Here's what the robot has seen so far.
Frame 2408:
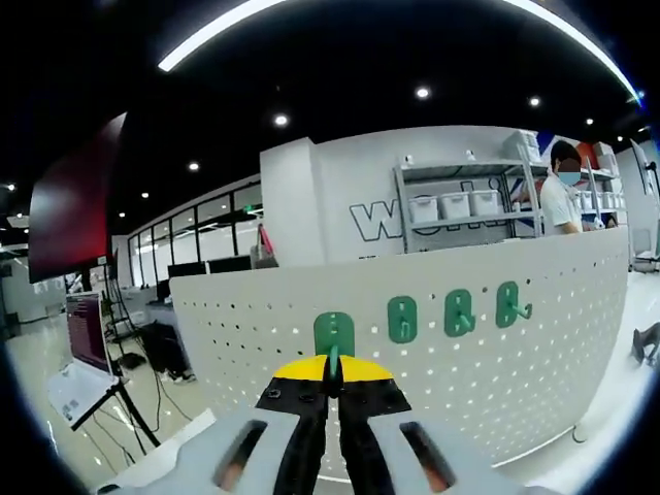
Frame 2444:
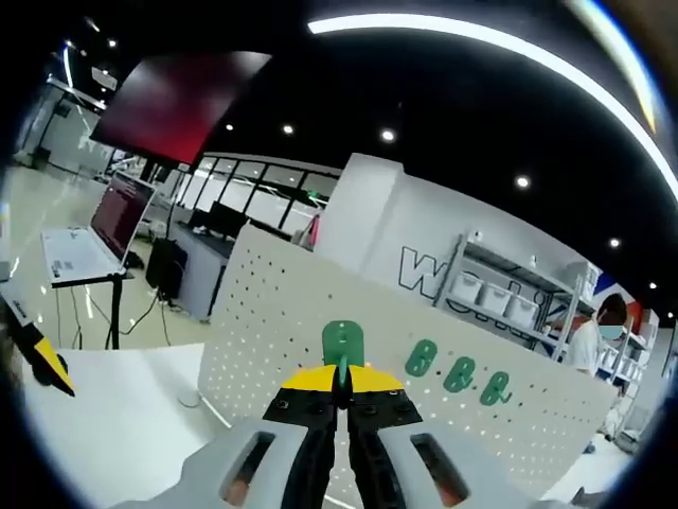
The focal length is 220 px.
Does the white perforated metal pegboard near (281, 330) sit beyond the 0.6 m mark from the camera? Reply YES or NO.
NO.
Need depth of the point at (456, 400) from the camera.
0.20 m.
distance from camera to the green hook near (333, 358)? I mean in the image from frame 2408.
0.11 m.
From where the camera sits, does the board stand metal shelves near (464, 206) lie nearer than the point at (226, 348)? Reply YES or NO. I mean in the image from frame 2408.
NO.
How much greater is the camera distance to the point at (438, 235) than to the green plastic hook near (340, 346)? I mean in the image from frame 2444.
2.39 m.
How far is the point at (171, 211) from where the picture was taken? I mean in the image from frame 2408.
4.08 m.
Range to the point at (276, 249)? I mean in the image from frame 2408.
2.58 m.
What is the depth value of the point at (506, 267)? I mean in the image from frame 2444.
1.95 m.
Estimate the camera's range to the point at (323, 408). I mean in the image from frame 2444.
0.07 m.
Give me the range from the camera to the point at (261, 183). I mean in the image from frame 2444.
4.15 m.
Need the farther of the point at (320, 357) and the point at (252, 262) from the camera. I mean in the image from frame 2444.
The point at (252, 262).
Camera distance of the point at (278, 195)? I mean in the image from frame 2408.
2.56 m.
